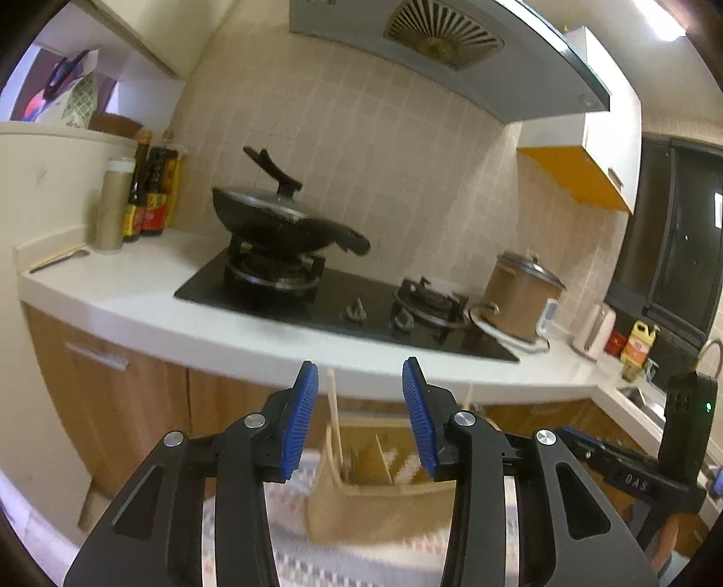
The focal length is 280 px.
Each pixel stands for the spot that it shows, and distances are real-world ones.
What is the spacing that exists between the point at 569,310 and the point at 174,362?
1.486 metres

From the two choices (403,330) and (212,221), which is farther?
(212,221)

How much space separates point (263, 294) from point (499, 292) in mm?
711

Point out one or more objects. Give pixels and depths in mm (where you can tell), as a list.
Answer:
- bright ceiling light (657, 20)
- countertop (136, 293): 322 mm

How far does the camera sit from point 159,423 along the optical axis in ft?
1.155

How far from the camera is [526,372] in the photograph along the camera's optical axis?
539 millimetres

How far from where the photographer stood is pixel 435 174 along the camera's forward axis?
0.880 m

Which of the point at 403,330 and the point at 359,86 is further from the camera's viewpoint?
the point at 359,86

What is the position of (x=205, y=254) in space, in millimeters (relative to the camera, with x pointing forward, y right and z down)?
(591, -375, -110)

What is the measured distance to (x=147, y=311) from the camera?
11.81 inches

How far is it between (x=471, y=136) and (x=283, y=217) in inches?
32.38

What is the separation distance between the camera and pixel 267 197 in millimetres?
467

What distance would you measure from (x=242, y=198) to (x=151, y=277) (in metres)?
0.217

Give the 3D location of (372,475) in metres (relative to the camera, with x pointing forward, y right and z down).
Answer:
(0.203, 0.009, 0.150)

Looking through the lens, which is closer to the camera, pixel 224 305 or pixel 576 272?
pixel 224 305

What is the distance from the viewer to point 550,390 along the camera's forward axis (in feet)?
1.707

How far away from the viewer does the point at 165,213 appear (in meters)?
0.615

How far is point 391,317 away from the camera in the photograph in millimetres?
583
